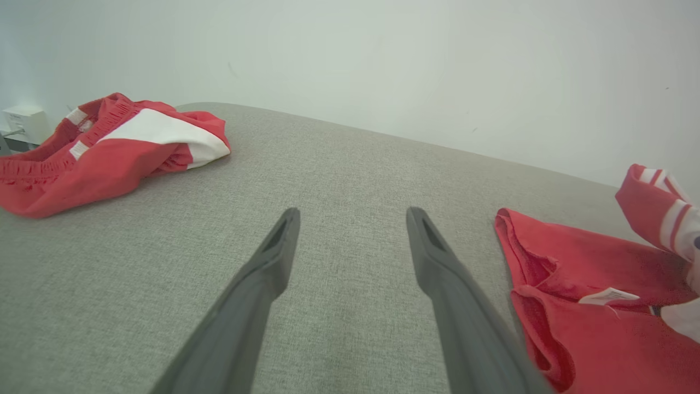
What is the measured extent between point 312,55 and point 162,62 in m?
0.36

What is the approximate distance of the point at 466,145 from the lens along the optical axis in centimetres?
63.5

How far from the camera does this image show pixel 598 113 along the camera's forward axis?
56.7 centimetres

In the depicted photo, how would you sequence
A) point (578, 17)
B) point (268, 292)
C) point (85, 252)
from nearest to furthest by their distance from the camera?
point (268, 292), point (85, 252), point (578, 17)

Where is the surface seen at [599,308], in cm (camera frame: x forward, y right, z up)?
(19.9, 19.9, -8.1)

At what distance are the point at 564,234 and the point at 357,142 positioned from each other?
0.27 m

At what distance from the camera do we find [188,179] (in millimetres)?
256

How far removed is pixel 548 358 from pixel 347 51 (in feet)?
1.94

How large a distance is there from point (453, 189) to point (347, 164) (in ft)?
0.43

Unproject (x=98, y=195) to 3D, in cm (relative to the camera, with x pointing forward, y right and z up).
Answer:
(20.9, -20.8, 1.0)

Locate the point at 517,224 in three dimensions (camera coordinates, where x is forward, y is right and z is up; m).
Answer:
(0.253, 0.164, -0.016)

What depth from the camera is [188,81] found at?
0.61m

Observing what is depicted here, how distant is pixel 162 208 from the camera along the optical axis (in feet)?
0.73

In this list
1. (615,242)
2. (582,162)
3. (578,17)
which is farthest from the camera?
(582,162)

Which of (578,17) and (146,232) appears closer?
(146,232)

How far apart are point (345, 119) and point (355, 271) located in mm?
496

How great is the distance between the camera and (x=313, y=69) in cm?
57.5

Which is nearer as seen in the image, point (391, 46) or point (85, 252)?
point (85, 252)

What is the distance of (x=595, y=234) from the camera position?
0.26 metres

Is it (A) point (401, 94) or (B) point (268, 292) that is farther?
(A) point (401, 94)

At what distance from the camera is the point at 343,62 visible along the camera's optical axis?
56.3 cm

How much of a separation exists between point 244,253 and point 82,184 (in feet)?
0.46

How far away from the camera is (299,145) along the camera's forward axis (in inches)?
13.69
